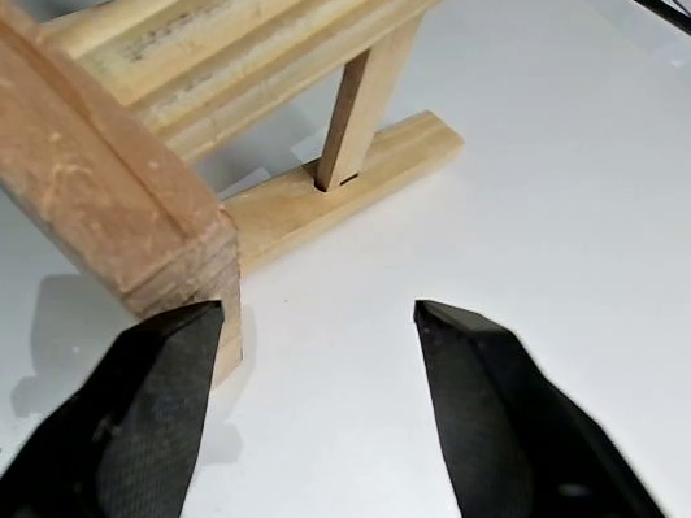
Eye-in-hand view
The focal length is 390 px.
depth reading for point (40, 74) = 0.091 meters
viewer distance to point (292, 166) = 0.243 meters
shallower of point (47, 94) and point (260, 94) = point (47, 94)
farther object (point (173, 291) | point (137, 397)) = point (173, 291)
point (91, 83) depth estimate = 0.093 meters
